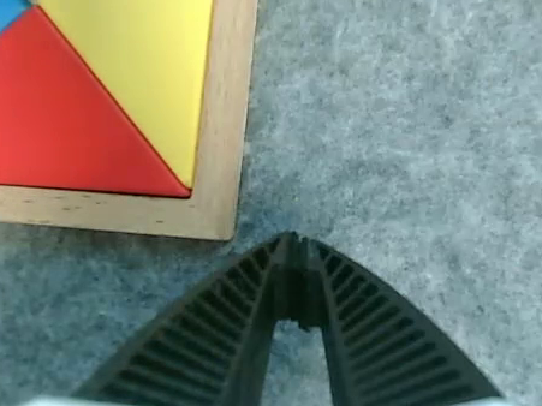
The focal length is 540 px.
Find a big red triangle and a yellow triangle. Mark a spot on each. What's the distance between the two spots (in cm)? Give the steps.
Big red triangle: pixel (27, 119), depth ≈ 14.0 cm
Yellow triangle: pixel (131, 5), depth ≈ 14.2 cm
Offset in the image plane ≈ 4.0 cm
Depth offset = 14.2 - 14.0 = 0.2 cm
Distance = sqrt(offset in the image plane^2 + depth offset^2) = sqrt(4.0^2 + 0.2^2) = 4.0 cm
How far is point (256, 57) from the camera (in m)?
0.147
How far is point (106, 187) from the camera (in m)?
0.136
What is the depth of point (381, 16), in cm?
14.5
